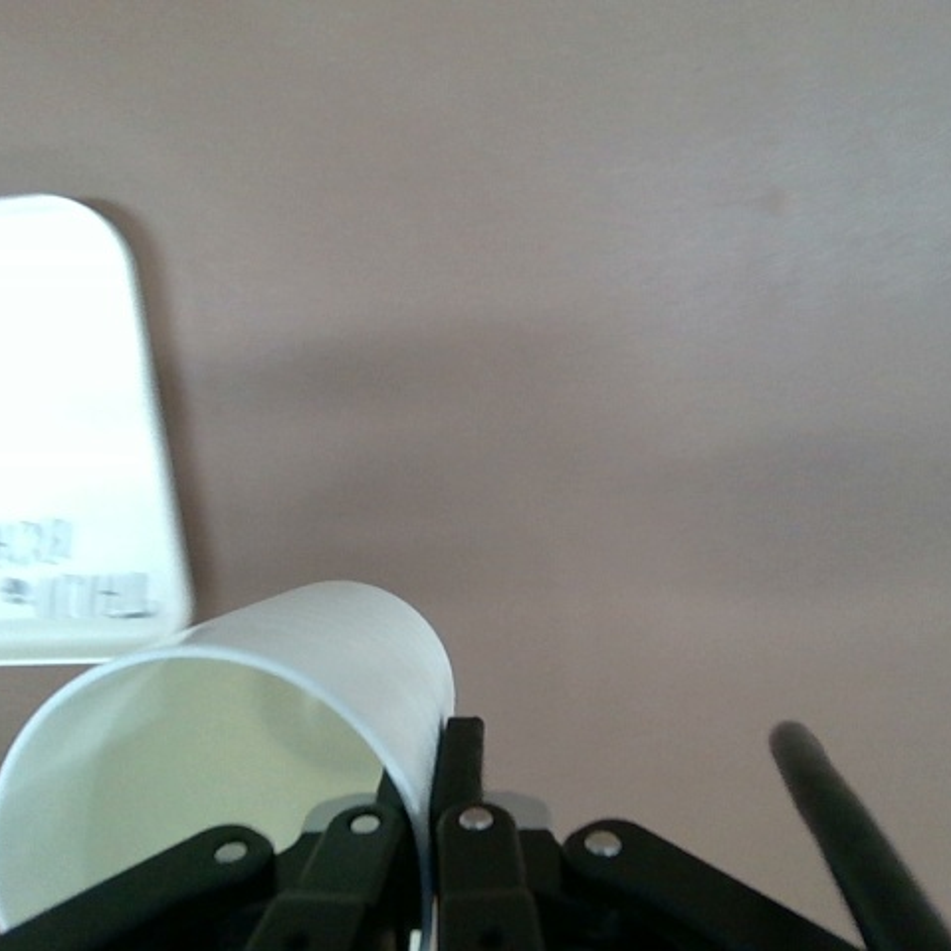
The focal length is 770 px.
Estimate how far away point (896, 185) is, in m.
0.303
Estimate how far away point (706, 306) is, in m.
0.321
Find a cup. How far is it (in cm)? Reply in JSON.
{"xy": [282, 704], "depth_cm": 19.5}
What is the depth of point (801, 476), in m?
0.333
